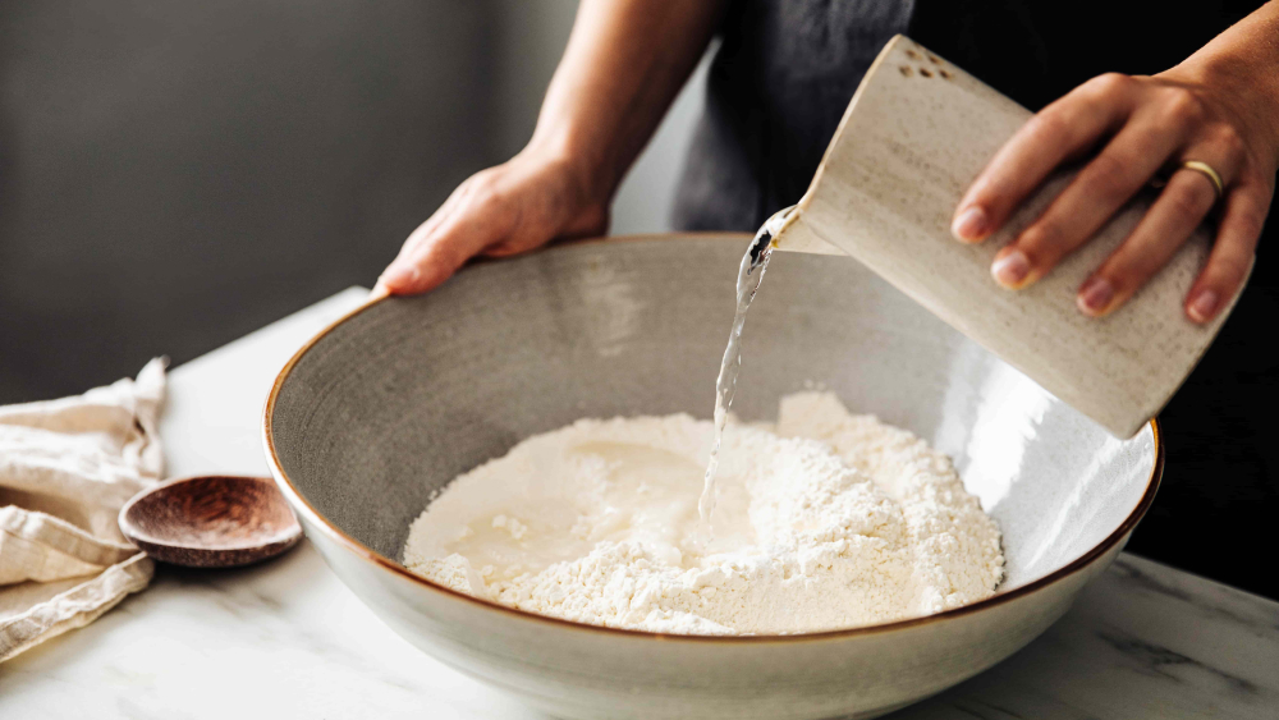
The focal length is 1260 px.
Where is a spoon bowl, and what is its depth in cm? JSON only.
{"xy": [211, 521], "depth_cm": 59.3}
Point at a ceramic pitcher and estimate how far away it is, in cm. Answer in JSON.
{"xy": [954, 281], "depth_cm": 44.9}
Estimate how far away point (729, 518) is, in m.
0.590
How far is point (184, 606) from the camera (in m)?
0.554
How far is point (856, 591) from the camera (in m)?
0.510
